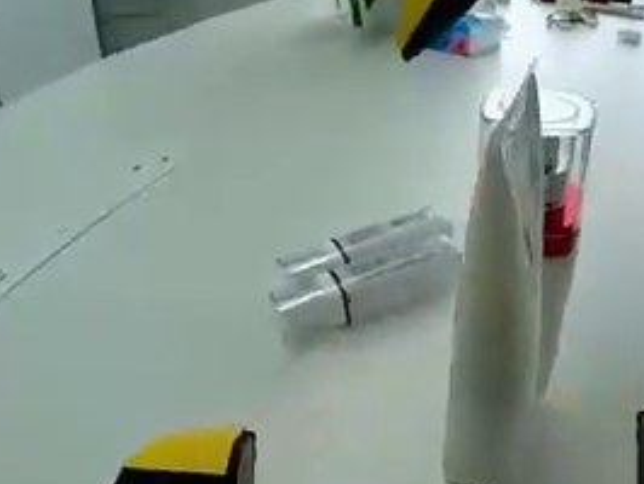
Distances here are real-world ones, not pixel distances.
From point (272, 439), how far is point (240, 88)?
=> 22.7 in
How far does the white table at pixel (15, 381) lie from the point of view of this shot?
=> 11.8 in
Depth of the white tube at pixel (492, 296) from the viewer?
=> 4.6 in
How much distance lies between the white table at pixel (15, 381) and the white tube at pixel (492, 296), point to point?
=> 12.9 in
the depth at point (216, 71)?
=> 32.0 in
